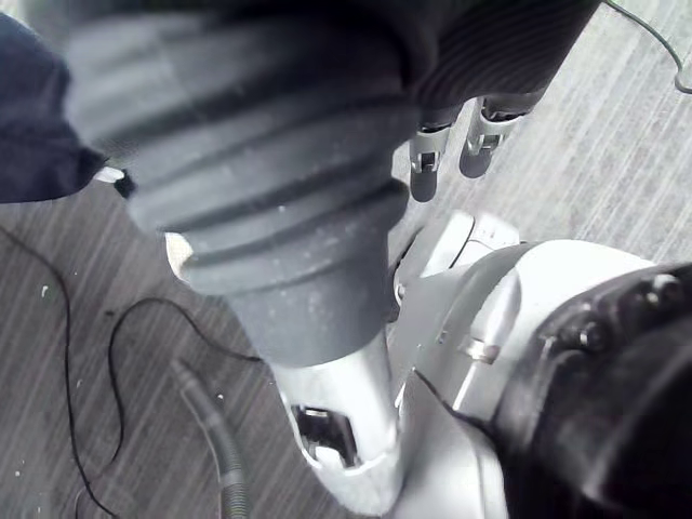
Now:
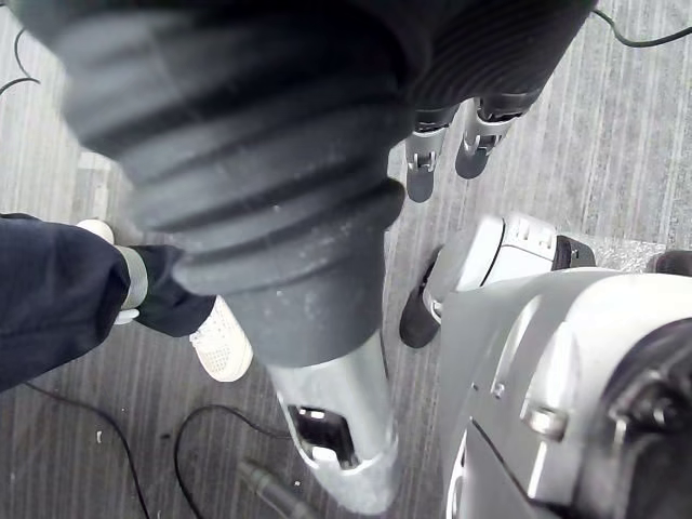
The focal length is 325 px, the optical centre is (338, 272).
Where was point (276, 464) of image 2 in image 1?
[207, 373]
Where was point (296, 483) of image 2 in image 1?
[220, 396]
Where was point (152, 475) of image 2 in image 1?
[85, 344]
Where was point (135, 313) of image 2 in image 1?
[119, 174]
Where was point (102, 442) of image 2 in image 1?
[45, 297]
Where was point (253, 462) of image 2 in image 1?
[186, 363]
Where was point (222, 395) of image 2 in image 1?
[177, 293]
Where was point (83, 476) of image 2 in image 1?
[17, 323]
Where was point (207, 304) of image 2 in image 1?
hidden
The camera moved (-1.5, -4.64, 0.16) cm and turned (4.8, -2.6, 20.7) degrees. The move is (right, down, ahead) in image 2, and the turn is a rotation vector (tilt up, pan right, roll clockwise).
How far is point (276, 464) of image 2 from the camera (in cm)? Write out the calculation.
Same point in image 1: (207, 373)
Lens distortion: small
Corrected for the turn = (207, 373) rotated by (-4.8, 2.6, -20.7) degrees = (269, 440)
Parallax in y = 440 - 464 = -24 px
Pixels from centre = 440 - 272 = 168 px
Depth = (focal length · move down - pixels from centre · move ahead) / parallax = (325 · (-4.64) - 168 · 0.16) / (-24) = (-1508 - 26.88) / (-24) = -1534.88 / (-24) = 64.0 cm
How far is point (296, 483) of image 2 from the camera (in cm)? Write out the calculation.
Same point in image 1: (220, 396)
Lens distortion: small
Corrected for the turn = (220, 396) rotated by (-4.8, 2.6, -20.7) degrees = (289, 459)
Parallax in y = 459 - 483 = -24 px
Pixels from centre = 459 - 272 = 187 px
Depth = (focal length · move down - pixels from centre · move ahead) / parallax = (325 · (-4.64) - 187 · 0.16) / (-24) = (-1508 - 29.92) / (-24) = -1537.92 / (-24) = 64.1 cm
